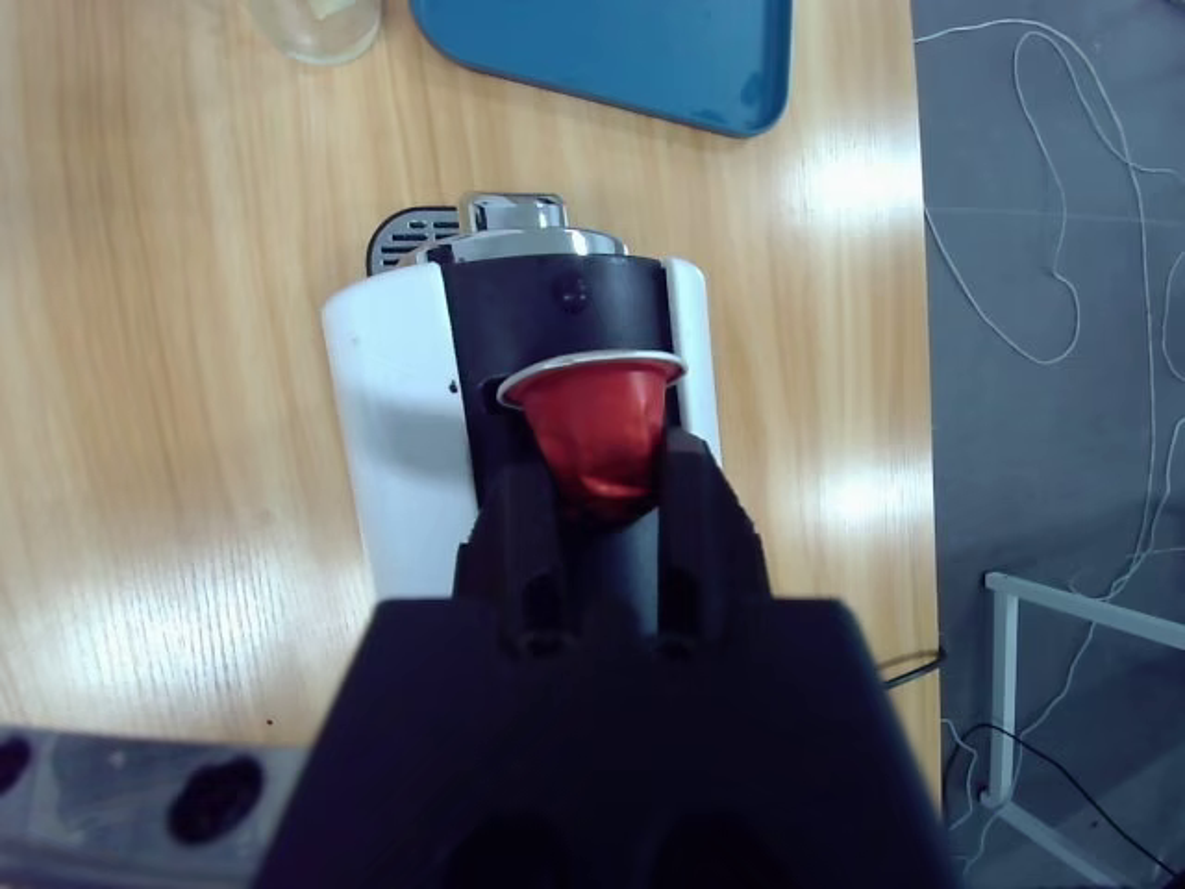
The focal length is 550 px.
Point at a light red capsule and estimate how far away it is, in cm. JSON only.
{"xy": [597, 423], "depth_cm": 10.1}
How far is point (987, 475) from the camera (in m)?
1.56
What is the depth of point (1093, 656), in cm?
183.4
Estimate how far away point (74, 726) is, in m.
0.27
